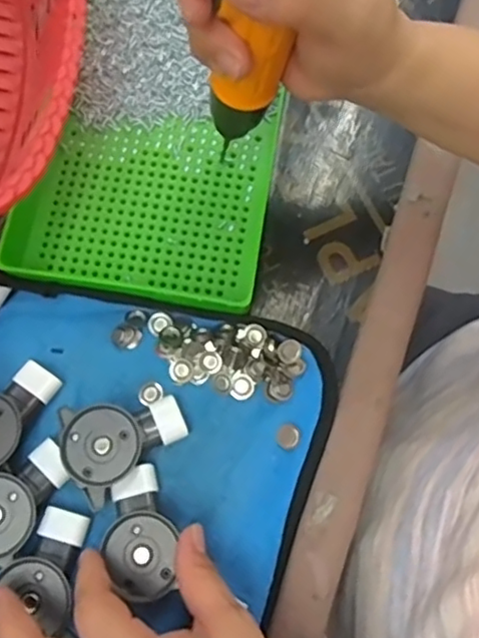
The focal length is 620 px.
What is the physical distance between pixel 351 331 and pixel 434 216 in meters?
0.090

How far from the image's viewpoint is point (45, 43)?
0.394 metres

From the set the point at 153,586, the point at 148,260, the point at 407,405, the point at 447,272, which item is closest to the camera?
the point at 153,586

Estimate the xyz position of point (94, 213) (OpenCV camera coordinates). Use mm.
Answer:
(-90, -66, 383)

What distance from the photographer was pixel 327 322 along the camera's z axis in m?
0.375

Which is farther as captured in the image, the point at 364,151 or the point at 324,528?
the point at 364,151

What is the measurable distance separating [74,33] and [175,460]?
0.244 meters

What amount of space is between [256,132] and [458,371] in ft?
0.699

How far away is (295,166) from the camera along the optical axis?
1.315ft

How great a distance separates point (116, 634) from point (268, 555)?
0.099 m

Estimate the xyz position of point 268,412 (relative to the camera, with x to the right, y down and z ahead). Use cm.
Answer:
(1.7, 5.3, 36.0)

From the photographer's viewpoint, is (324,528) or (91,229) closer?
(324,528)

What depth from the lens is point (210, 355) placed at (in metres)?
0.367

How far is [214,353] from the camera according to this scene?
0.366m

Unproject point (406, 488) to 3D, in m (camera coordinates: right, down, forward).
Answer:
(0.094, 0.095, 0.353)

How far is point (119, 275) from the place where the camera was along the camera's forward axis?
1.224 ft

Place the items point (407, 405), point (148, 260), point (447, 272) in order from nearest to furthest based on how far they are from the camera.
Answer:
point (148, 260) → point (407, 405) → point (447, 272)

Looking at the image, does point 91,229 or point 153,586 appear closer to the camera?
point 153,586

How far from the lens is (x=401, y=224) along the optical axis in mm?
384

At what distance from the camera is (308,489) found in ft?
1.154

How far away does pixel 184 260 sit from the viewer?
375 millimetres

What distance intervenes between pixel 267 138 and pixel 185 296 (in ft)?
0.379

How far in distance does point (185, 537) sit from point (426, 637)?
5.09 inches
